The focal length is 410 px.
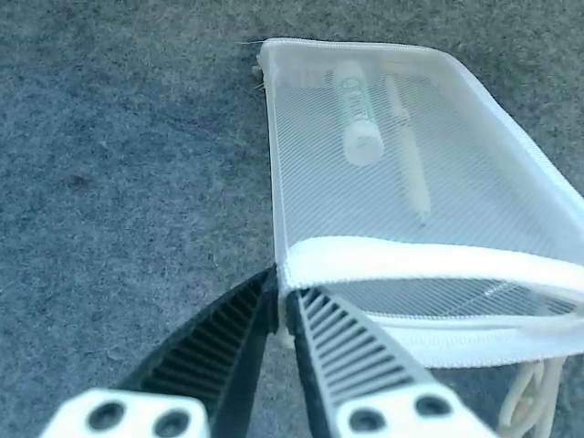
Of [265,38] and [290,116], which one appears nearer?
[290,116]

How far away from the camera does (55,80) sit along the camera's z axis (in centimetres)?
28.6

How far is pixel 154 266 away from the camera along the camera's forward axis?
26.2 cm

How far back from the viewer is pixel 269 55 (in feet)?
0.88

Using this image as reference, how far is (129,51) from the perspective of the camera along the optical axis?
0.29m

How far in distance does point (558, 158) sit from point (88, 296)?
1.036 feet

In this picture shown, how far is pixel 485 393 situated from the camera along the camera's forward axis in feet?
0.81

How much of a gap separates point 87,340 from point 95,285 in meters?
0.03

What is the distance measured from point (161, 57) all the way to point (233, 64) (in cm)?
5.1

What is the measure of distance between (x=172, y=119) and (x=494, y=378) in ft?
0.86

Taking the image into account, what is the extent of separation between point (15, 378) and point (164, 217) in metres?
0.13

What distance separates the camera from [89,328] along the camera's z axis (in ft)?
0.84

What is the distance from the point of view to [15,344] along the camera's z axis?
0.26 meters

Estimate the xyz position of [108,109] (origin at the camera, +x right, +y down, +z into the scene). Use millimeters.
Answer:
(-124, -74, 282)

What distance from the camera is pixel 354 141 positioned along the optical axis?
248mm

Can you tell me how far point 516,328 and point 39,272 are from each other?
10.47 inches

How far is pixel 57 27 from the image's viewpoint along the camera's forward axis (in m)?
0.29

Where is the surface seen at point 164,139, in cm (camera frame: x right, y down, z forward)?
(-8.5, -5.3, 27.7)

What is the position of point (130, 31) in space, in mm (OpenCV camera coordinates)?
(-113, -132, 291)

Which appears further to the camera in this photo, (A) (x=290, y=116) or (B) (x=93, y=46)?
(B) (x=93, y=46)
